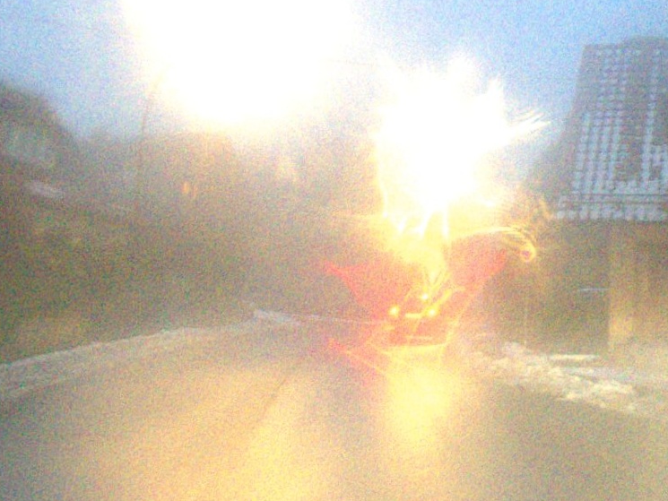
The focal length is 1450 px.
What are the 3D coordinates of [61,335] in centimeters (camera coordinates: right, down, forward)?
(-583, 177, 3218)

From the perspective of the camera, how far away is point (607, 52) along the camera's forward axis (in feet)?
117

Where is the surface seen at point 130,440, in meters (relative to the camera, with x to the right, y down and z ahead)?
(-2.14, 1.92, 15.70)

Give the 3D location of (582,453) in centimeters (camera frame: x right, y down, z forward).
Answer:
(254, 199, 1469)

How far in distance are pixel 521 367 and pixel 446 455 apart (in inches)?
492

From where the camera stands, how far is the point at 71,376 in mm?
25021

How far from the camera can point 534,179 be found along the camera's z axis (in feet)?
152

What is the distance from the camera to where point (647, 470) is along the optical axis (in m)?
13.3

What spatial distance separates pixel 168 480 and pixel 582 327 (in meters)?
25.1

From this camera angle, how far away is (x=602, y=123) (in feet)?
107

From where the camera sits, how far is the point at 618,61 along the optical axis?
115 feet

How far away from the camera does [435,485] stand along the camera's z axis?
1213cm

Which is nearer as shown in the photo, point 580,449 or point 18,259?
point 580,449

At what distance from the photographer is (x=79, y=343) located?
3368 cm

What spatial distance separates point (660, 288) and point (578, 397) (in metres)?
9.48

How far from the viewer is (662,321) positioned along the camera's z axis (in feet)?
103

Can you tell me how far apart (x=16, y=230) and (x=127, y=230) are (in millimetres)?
16726

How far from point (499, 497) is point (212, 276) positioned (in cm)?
3828

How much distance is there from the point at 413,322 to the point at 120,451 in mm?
34544
